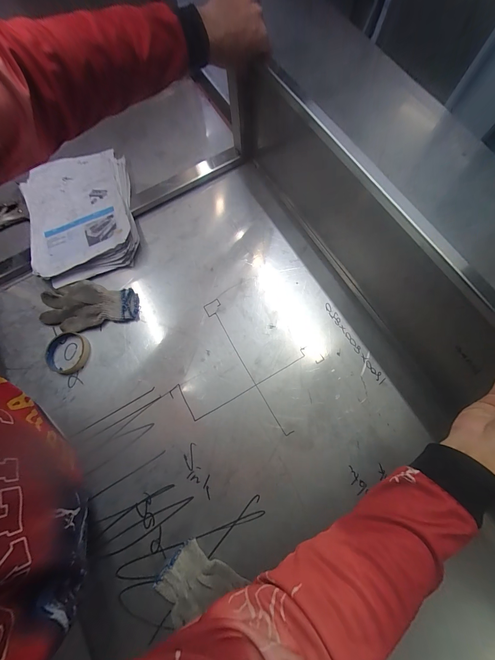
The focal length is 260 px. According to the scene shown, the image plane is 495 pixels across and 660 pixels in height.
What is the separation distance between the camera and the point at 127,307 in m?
0.55

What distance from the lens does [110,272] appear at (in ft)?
1.94

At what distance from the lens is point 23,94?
251 millimetres

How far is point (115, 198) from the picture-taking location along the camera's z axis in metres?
0.62

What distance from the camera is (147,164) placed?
68.8 centimetres

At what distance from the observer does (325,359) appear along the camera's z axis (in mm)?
523

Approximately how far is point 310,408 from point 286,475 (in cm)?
12.8

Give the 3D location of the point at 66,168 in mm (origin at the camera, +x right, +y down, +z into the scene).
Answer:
(-460, -411, 662)

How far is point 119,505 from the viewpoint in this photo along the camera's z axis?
1.523ft

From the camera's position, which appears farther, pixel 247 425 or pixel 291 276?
pixel 291 276

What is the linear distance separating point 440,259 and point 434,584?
328 mm

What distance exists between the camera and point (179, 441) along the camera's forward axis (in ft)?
1.62

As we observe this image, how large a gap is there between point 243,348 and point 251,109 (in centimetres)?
54.5

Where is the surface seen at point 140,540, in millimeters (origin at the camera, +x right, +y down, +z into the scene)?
(-184, 363, 450)

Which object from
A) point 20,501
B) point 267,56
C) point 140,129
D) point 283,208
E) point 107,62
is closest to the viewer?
point 20,501

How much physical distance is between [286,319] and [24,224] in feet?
2.25

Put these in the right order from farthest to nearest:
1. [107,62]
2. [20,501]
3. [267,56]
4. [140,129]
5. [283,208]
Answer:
[140,129]
[283,208]
[267,56]
[107,62]
[20,501]

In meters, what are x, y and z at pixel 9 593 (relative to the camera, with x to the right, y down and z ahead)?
(-0.160, 0.177, 0.175)

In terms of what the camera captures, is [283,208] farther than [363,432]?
Yes

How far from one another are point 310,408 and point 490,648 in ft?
1.43

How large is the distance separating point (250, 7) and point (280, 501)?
0.79 metres

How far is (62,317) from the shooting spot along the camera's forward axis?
56.0cm

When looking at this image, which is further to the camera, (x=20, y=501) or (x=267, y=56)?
(x=267, y=56)
